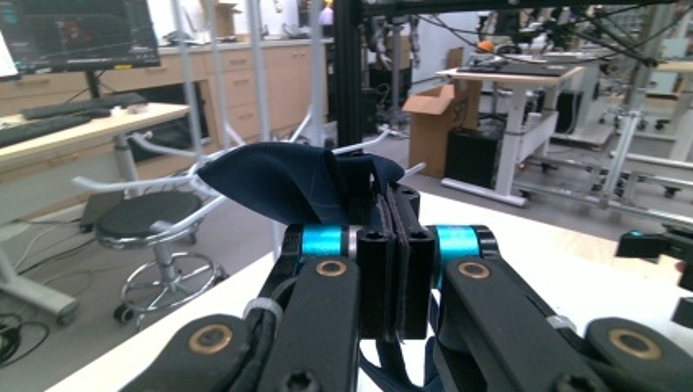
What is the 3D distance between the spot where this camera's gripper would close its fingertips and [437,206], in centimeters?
56.9

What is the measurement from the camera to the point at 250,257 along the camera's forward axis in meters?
1.637

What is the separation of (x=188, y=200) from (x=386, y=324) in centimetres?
121.6

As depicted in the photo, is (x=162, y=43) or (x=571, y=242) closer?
(x=571, y=242)

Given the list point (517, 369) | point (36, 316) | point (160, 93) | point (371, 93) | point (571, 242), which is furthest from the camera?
point (371, 93)

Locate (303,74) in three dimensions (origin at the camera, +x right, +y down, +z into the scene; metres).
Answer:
(-0.407, -1.139, 3.311)

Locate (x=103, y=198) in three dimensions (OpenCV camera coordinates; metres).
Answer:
(-1.433, 0.014, 2.078)

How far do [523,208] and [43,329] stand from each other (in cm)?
226.1

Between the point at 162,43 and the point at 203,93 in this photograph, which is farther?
the point at 203,93

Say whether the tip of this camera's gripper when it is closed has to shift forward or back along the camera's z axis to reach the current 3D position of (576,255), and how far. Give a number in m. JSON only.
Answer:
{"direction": "forward", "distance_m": 0.398}

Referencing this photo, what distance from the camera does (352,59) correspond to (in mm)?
1531

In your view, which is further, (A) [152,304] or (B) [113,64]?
(B) [113,64]

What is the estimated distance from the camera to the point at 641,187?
2.207 meters

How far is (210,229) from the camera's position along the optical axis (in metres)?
1.882

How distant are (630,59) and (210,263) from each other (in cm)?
220.7

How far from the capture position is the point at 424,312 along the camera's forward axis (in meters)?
0.083

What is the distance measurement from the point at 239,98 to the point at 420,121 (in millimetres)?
1487

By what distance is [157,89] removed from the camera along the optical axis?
7.712ft

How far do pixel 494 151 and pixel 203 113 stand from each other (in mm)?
2063

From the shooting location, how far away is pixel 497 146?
204.7 centimetres

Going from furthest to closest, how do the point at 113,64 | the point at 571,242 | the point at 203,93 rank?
1. the point at 203,93
2. the point at 113,64
3. the point at 571,242

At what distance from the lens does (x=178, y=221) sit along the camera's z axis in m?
1.054

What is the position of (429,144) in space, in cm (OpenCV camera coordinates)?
(54.2, -34.0, 234.0)

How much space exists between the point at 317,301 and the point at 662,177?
3.018 metres

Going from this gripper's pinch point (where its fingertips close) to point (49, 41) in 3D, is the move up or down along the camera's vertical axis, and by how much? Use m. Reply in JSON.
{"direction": "up", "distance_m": 0.599}

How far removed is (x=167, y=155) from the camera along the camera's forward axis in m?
2.471

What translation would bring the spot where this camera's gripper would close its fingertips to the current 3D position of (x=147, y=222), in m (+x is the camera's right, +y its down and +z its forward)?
(-0.601, 0.072, 0.937)
